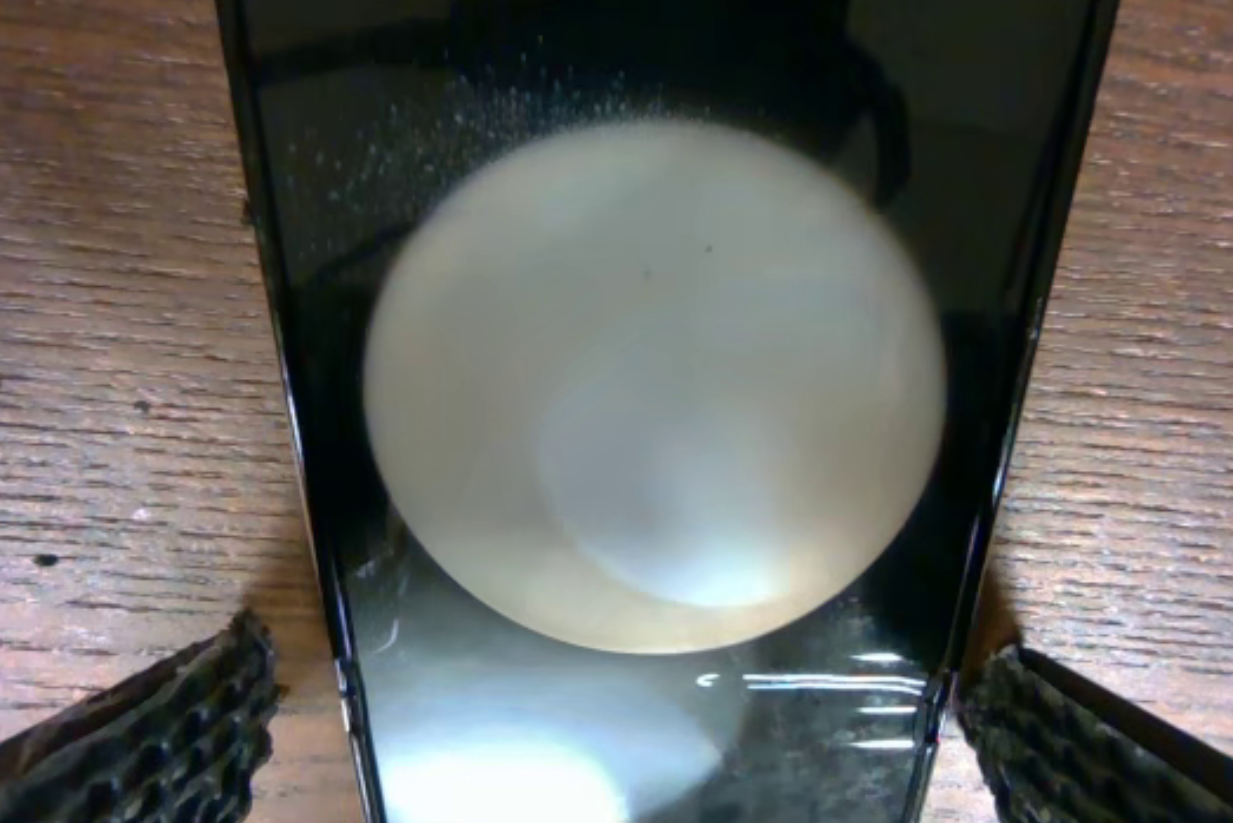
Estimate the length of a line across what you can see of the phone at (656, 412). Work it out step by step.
True size ≈ 7.9 cm
Edges: (291, 412), (1017, 412)
Size in pixels = 1017 − 291 = 726 px
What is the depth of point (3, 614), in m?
0.095
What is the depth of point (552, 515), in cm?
8.0
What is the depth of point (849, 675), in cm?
9.5
